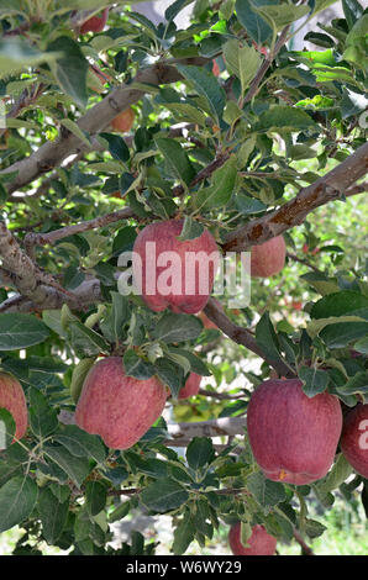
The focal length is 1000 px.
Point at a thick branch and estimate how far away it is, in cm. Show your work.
Position in the image: (242, 337)
Opposite edges: (206, 306), (294, 375)
Size in pixels = sqrt((294 - 206)^2 + (375 - 306)^2) = 112 px
Actual size: about 9.8 cm
Depth = focal length * actual size / size in pixels = 1000 * 9.8 / 112 = 87.5 cm
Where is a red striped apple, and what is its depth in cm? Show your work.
Position in the image: (293, 431)
Opposite edges: (273, 379), (311, 481)
Size in pixels = sqrt((311 - 273)^2 + (481 - 379)^2) = 109 px
Actual size: about 8.6 cm
Depth = focal length * actual size / size in pixels = 1000 * 8.6 / 109 = 78.9 cm
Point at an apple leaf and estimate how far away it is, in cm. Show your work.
Position in the image: (164, 495)
Opposite edges: (141, 499), (187, 493)
Size in pixels = sqrt((187 - 141)^2 + (499 - 493)^2) = 46 px
Actual size: about 4.3 cm
Depth = focal length * actual size / size in pixels = 1000 * 4.3 / 46 = 93.5 cm
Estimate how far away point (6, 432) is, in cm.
79.3
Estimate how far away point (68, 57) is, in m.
0.556
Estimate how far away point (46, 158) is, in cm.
106.9
